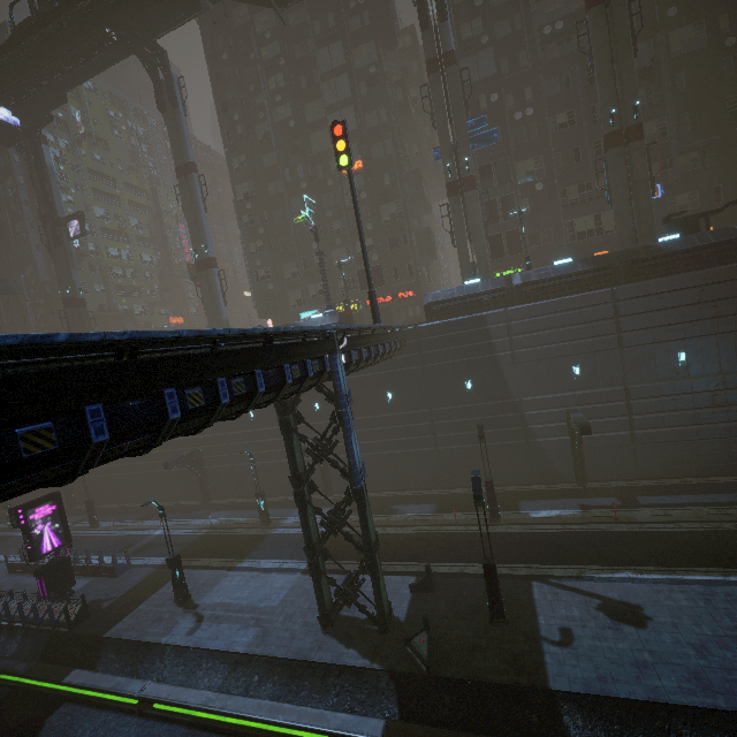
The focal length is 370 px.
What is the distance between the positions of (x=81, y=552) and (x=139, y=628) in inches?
567

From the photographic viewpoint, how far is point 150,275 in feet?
211

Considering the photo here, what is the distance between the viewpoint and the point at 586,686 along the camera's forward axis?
36.4 feet

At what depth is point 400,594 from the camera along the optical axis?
16547 mm

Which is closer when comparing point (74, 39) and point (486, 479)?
point (486, 479)

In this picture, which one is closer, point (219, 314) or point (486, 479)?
point (486, 479)

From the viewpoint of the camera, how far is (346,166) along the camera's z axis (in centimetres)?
1819

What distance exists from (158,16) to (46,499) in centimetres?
3805

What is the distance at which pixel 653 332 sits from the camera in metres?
21.5

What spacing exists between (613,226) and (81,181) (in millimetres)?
69925

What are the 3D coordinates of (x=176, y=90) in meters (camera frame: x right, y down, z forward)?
(-17.87, -25.92, 34.34)

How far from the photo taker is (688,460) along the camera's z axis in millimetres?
21953

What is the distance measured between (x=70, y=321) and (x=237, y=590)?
37201 millimetres

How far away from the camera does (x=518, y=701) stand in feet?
37.4

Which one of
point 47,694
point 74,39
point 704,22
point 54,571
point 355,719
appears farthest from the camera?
point 74,39

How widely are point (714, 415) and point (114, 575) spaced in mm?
36914

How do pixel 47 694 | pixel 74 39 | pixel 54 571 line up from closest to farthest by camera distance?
pixel 47 694
pixel 54 571
pixel 74 39

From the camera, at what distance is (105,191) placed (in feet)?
193

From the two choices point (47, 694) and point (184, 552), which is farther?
point (184, 552)

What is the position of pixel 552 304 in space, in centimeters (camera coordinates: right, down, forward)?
(1146, -399, 2298)

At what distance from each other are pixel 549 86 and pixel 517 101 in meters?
2.65

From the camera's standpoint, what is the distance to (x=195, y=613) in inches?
705

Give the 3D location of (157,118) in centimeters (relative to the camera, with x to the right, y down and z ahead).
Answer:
(-4079, -4834, 7112)
